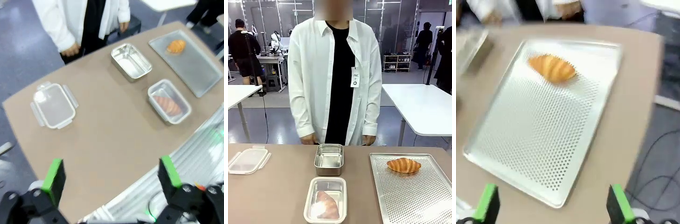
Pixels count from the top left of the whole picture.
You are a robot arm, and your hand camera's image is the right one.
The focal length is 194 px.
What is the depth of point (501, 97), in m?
0.522
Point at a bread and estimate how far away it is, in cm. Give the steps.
Position in the image: (552, 67)
Opposite edges: (545, 80), (557, 57)
Span in pixels = sqrt((557 - 545)^2 + (80 - 57)^2) = 26 px
Real span: about 6.3 cm
Distance from the camera = focal length * real span / span in pixels = 194 * 6.3 / 26 = 47.0 cm
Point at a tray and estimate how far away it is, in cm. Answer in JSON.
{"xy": [543, 139], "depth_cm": 43.5}
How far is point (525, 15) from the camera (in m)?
0.777
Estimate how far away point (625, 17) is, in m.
1.550
